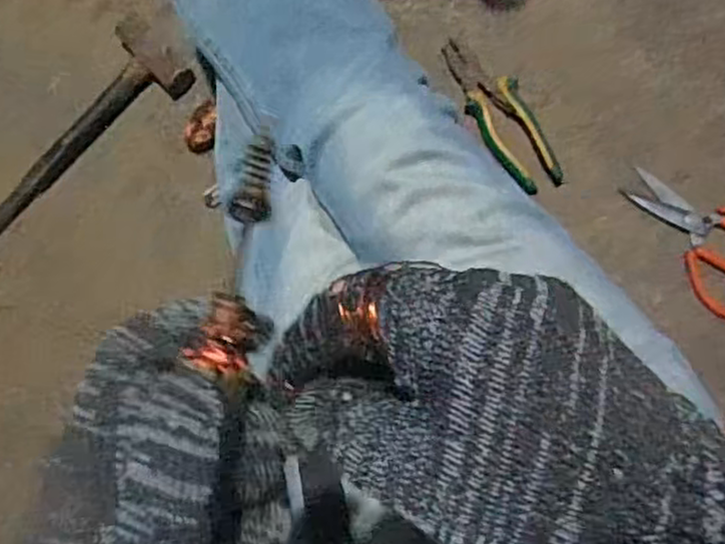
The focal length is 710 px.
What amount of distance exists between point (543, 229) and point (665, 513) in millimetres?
360

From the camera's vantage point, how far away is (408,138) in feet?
1.69

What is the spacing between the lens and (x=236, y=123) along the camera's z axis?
64.9 cm

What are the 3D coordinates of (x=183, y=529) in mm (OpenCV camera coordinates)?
(-48, 69, 193)

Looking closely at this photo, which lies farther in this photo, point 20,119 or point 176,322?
point 20,119

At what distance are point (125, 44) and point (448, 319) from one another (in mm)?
767

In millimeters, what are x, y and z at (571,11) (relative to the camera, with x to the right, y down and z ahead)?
(232, -289, 783)

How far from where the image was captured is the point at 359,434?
0.644 feet

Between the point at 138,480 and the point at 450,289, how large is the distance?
10.0cm

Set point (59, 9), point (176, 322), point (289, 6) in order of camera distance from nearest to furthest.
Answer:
point (176, 322) < point (289, 6) < point (59, 9)

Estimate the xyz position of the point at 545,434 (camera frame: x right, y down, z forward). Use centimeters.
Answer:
(4.5, 4.0, 17.5)

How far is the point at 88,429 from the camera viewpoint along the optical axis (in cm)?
20.5

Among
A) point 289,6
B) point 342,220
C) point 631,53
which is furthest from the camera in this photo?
point 631,53

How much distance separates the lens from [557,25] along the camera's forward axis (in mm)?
785

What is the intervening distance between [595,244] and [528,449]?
0.65 metres

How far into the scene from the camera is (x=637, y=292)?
2.552 feet

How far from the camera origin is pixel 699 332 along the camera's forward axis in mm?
761

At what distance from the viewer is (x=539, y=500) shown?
177 millimetres

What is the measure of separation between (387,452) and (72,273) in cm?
77.3

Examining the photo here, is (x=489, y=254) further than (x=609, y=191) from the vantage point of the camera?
No

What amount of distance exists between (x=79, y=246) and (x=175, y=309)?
0.70m

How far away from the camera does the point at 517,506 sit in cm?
17.9

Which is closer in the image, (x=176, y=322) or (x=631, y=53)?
(x=176, y=322)
